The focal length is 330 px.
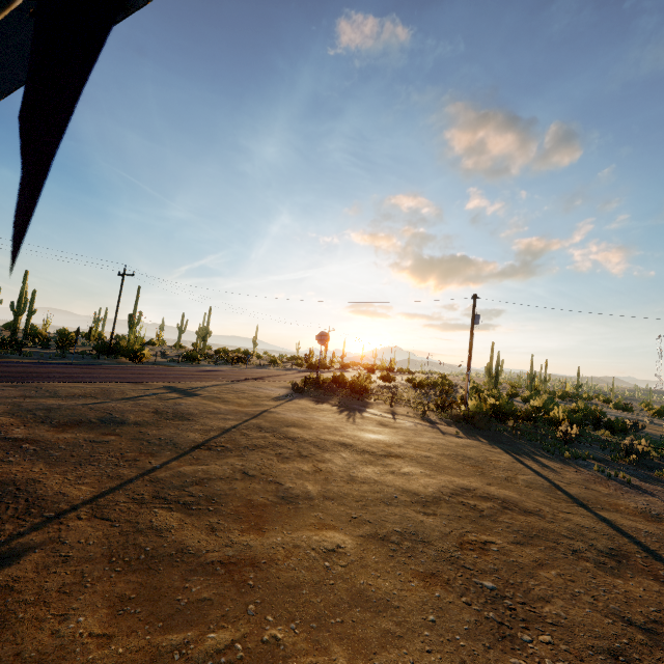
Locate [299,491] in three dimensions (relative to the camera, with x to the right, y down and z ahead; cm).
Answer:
(-73, 357, 745)

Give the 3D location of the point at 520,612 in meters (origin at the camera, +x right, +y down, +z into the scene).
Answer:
(2.59, 3.86, 4.57)

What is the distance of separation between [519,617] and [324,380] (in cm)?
2322

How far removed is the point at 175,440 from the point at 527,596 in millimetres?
8873

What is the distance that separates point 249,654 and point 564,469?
13.5m

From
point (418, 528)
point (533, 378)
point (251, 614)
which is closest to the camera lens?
point (251, 614)

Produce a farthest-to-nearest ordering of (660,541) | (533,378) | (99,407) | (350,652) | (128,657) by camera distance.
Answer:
(533,378)
(99,407)
(660,541)
(350,652)
(128,657)

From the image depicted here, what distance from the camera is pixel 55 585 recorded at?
396 cm

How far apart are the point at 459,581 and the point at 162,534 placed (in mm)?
4636

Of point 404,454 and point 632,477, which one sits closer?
point 404,454

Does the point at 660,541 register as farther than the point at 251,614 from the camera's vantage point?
Yes

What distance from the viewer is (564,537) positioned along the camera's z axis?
6902 mm

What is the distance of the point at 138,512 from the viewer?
5.79 meters

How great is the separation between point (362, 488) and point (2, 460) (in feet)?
25.9

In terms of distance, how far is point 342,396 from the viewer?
24656mm

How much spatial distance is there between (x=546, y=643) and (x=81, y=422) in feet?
39.0

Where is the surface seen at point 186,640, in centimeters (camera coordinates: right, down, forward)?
(-153, 324, 348)

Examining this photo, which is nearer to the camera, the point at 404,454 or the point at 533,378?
the point at 404,454

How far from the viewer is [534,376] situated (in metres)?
70.6

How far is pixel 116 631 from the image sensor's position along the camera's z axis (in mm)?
3498

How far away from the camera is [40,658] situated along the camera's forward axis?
3.10 meters

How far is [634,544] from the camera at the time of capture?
7.03 meters

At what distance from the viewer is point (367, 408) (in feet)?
69.6
